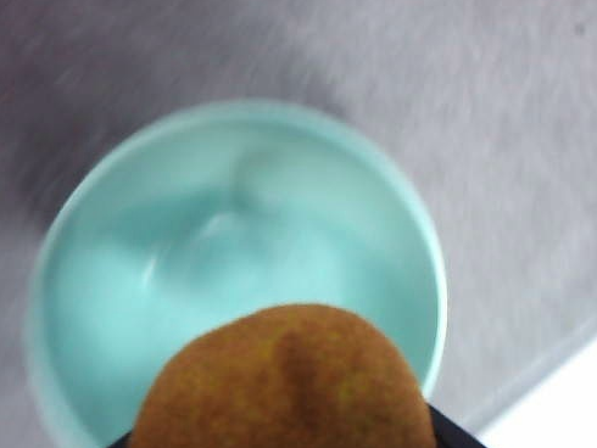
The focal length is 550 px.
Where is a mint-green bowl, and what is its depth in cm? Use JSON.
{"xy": [232, 210], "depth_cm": 20.3}
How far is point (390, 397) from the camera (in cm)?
9.1
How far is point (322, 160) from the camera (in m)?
0.172
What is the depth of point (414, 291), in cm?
17.6
